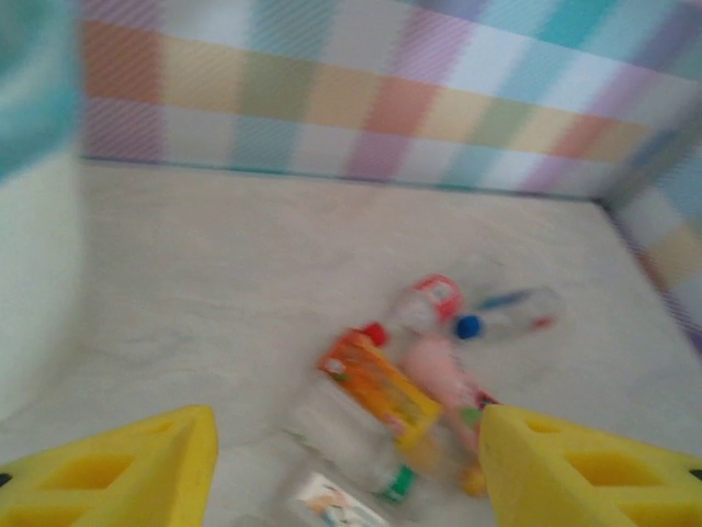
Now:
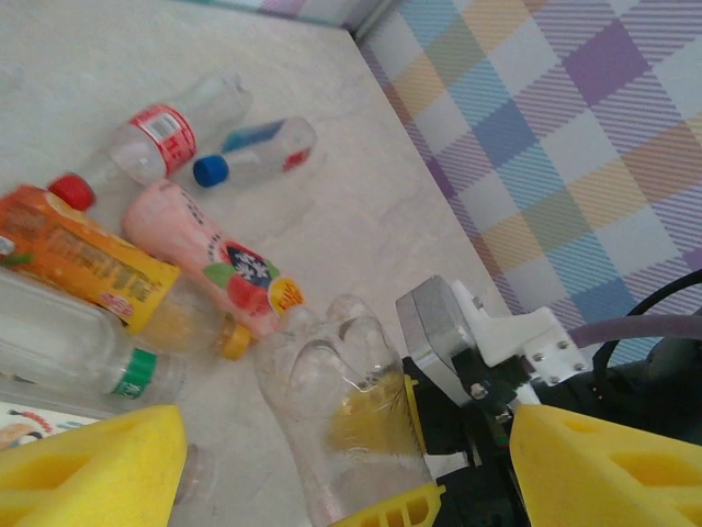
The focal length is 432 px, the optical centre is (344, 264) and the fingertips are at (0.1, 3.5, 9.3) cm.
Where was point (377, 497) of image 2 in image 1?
out of view
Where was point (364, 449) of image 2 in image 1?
out of view
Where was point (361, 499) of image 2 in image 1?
out of view
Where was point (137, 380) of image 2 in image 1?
[399, 489]
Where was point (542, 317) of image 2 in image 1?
out of view
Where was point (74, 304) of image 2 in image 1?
[368, 417]
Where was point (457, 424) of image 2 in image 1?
out of view
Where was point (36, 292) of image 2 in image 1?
[350, 403]
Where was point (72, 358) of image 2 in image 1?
[362, 457]
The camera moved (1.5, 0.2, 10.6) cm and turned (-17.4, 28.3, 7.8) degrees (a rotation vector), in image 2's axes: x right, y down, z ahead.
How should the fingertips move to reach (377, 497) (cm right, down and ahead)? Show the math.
In image 1: out of view, so can't triangulate
Depth by eye ≈ 18.7 cm
Right of the camera = (x - centre x) * depth / focal length = (377 - 344) * 18.7 / 432 = 1.4 cm
Down from the camera = (y - centre y) * depth / focal length = (497 - 264) * 18.7 / 432 = 10.1 cm
Offset = (right, down, depth) - fingertips = (1.4, 10.1, 18.7) - (0.1, 3.5, 9.3) = (1.3, 6.6, 9.4) cm
Between the fingers? no
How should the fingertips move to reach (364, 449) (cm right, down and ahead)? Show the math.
In image 1: out of view, so can't triangulate
Depth by eye ≈ 19.2 cm
Right of the camera = (x - centre x) * depth / focal length = (364 - 344) * 19.2 / 432 = 0.9 cm
Down from the camera = (y - centre y) * depth / focal length = (449 - 264) * 19.2 / 432 = 8.2 cm
Offset = (right, down, depth) - fingertips = (0.9, 8.2, 19.2) - (0.1, 3.5, 9.3) = (0.8, 4.7, 9.9) cm
Between the fingers? no
